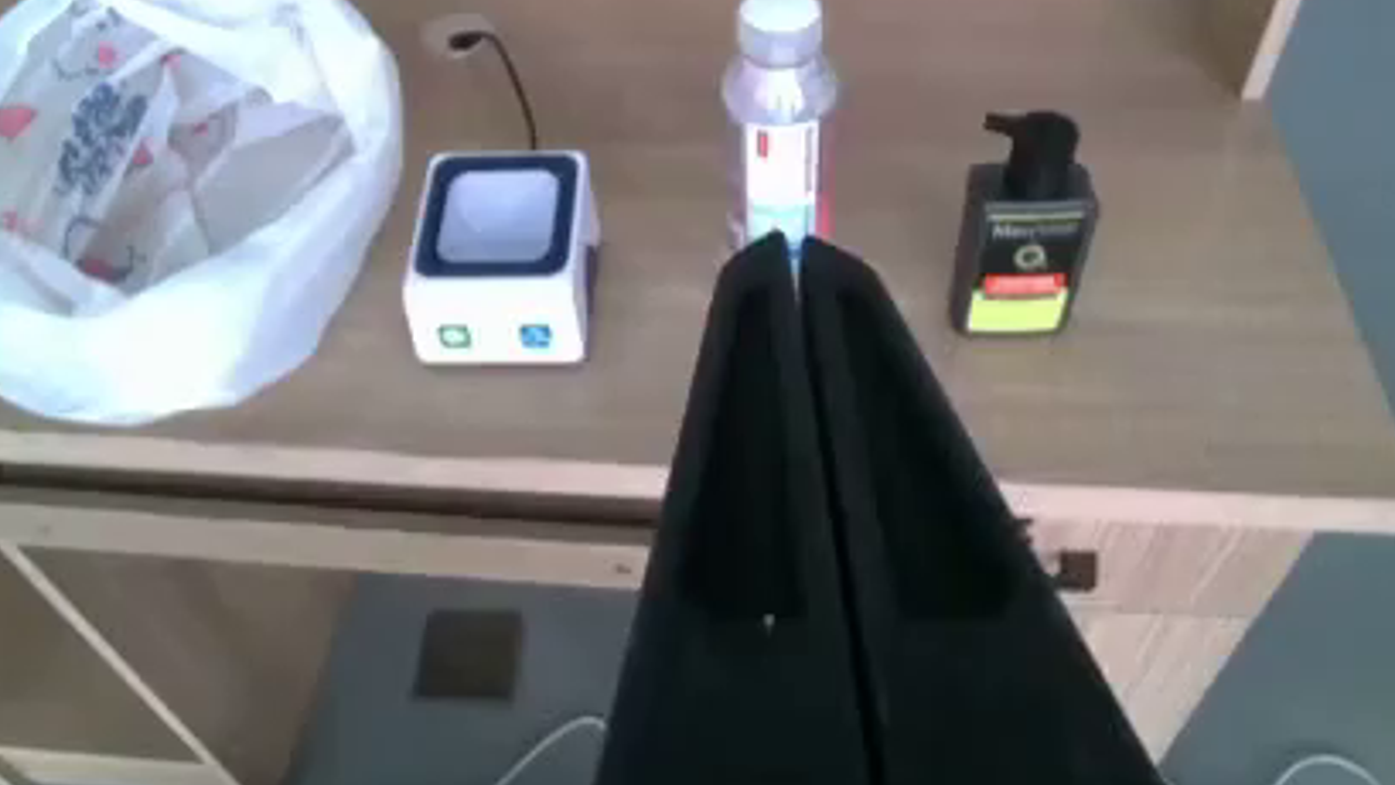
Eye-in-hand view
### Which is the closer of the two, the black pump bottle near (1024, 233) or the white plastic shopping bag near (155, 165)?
The black pump bottle.

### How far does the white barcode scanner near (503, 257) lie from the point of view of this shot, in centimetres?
61.3 centimetres.

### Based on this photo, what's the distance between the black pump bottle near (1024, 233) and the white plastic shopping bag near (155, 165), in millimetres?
552 millimetres.

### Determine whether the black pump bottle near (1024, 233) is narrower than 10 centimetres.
Yes.

